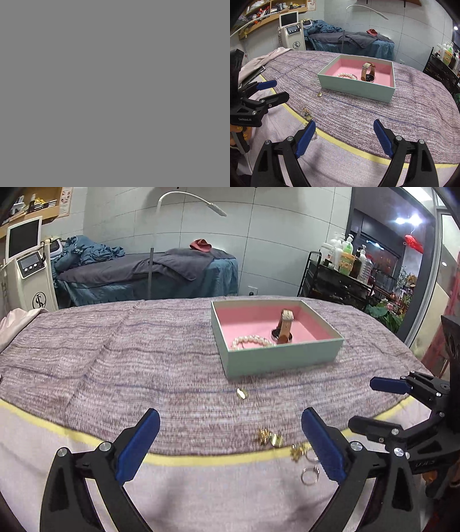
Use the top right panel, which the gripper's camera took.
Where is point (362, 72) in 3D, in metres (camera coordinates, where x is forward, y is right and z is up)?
(0.237, 0.049, 0.068)

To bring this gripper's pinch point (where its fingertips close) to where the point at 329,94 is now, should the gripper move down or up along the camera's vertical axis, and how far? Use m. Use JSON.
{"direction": "up", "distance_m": 0.043}

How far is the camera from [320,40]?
45.62 inches

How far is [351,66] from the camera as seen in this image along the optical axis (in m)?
0.328

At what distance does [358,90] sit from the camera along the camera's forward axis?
20.8 cm

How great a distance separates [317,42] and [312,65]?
49.71 inches

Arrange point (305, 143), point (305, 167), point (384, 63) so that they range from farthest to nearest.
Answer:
point (384, 63)
point (305, 167)
point (305, 143)

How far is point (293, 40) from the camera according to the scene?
1.006 metres

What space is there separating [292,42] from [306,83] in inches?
51.15

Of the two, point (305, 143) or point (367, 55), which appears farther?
point (367, 55)

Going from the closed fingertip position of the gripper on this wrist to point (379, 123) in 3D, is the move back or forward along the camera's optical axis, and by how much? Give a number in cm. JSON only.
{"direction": "back", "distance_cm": 3.1}

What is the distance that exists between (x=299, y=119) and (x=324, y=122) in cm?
6.3

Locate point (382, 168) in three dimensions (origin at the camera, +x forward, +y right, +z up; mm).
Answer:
(98, 60, -114)

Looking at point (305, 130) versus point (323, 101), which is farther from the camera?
point (323, 101)

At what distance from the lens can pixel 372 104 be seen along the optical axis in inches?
7.83

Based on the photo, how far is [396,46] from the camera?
3.152ft

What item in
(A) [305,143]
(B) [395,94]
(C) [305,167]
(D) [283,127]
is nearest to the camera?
(A) [305,143]

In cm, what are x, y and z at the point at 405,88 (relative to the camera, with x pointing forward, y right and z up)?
(22.0, 18.3, 2.5)

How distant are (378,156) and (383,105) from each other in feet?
0.376

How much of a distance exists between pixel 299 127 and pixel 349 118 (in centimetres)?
11.2

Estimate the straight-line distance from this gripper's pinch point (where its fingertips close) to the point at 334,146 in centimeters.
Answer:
5.4

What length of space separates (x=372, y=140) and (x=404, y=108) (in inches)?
4.51

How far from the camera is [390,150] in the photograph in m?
0.059

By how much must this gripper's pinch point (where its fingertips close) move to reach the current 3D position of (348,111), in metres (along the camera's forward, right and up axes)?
(0.061, 0.007, 0.005)

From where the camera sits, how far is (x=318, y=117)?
0.182 metres

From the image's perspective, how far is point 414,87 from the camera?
220 millimetres

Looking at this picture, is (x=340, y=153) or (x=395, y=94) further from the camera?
(x=395, y=94)
